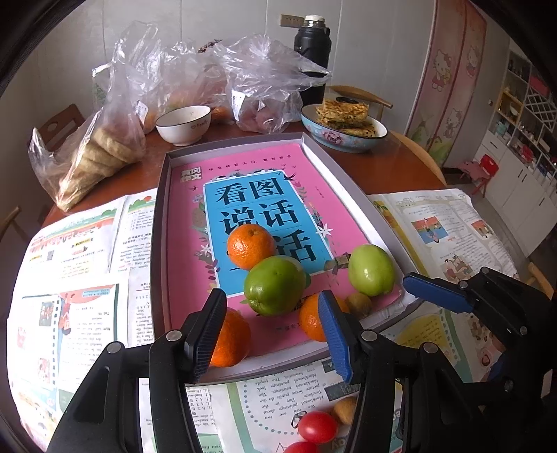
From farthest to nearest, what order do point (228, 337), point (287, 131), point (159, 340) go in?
point (287, 131)
point (228, 337)
point (159, 340)

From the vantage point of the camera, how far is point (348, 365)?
6.6cm

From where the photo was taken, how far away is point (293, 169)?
0.302 metres

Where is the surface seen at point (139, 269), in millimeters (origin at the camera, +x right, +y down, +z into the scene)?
(-148, 34, 200)

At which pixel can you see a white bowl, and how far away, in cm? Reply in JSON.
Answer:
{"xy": [185, 124], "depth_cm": 31.3}

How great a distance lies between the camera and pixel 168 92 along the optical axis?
0.333 metres

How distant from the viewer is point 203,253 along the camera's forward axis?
0.206 metres

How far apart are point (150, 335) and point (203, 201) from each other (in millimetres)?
167

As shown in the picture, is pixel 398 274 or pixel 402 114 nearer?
pixel 398 274

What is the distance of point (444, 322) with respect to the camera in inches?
6.71

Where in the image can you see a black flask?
(312, 45)

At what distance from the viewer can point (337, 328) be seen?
8.3 centimetres

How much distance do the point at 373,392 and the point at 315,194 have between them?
0.803ft

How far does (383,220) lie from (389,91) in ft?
4.643

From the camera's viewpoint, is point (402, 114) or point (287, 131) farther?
point (402, 114)

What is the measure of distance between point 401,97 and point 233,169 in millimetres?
1505

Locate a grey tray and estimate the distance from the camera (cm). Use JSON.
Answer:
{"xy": [158, 227], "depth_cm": 20.0}

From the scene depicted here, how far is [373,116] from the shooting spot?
108.9cm

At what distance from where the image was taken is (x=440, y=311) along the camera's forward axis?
17.9 centimetres

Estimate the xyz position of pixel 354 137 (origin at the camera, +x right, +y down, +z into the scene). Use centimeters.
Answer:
(13.7, -17.3, 31.9)
